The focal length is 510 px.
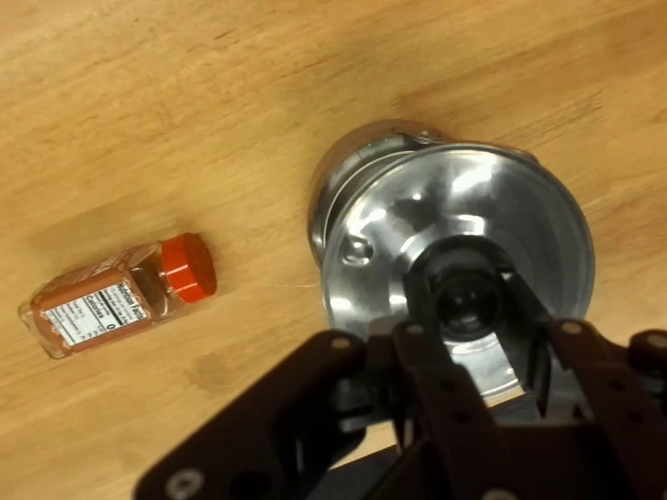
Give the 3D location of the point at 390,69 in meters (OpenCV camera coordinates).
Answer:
(0.035, -0.112, 0.316)

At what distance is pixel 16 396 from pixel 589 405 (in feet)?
1.36

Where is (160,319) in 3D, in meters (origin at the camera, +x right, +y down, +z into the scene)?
(-0.106, 0.043, 0.327)

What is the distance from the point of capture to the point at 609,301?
15.26 inches

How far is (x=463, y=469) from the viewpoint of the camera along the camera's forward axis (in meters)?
0.07

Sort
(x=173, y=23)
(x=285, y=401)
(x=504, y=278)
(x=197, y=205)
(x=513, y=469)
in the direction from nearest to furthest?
1. (x=513, y=469)
2. (x=285, y=401)
3. (x=504, y=278)
4. (x=173, y=23)
5. (x=197, y=205)

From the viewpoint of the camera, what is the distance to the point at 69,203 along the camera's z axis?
339mm

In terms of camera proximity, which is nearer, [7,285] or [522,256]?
[522,256]

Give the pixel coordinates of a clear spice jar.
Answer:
(116,306)

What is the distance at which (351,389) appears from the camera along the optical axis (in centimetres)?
11.5

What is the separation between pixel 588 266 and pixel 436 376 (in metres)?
0.10

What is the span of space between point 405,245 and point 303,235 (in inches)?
7.48

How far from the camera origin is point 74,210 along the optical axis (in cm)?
34.1

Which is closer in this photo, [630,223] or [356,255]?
[356,255]

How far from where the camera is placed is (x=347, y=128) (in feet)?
1.07

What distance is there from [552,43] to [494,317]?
23.5 centimetres

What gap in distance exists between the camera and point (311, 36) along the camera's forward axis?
0.31m

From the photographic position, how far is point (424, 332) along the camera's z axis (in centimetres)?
12.5
